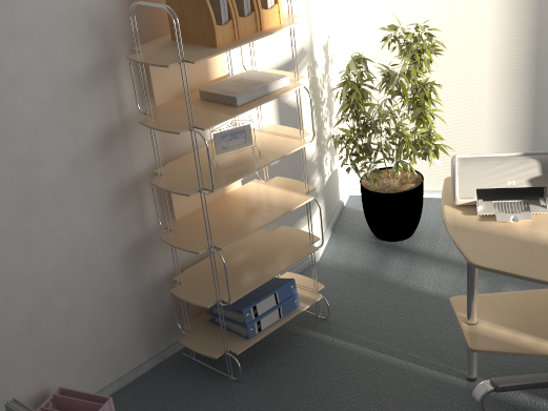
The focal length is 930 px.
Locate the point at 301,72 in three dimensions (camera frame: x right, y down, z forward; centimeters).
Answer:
(13, -63, 444)

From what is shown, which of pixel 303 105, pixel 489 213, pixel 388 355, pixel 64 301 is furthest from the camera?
pixel 303 105

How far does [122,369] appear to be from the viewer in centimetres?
397

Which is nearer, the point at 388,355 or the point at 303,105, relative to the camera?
the point at 388,355

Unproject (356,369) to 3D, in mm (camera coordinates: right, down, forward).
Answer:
(346, 692, 3891)

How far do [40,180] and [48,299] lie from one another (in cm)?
47

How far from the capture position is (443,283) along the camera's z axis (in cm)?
445

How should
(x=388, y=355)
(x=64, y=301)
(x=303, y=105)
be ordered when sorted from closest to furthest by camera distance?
(x=64, y=301)
(x=388, y=355)
(x=303, y=105)

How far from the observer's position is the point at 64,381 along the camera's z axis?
3.75 meters

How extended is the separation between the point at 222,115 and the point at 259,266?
76cm

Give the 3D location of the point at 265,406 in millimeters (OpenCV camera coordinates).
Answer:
(-34, 812, 3730)

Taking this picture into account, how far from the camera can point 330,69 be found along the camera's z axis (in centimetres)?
500

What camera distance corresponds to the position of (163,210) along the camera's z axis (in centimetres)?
394

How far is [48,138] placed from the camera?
11.3ft

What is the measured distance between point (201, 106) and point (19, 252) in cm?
88

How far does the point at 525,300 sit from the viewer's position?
3.73m

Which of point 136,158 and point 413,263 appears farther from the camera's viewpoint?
point 413,263

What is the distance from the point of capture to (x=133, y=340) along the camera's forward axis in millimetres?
3976

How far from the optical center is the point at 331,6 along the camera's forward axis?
16.3 ft

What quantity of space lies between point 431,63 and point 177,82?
1.48 meters

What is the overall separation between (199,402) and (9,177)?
46.7 inches

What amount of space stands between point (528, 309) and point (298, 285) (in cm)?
111
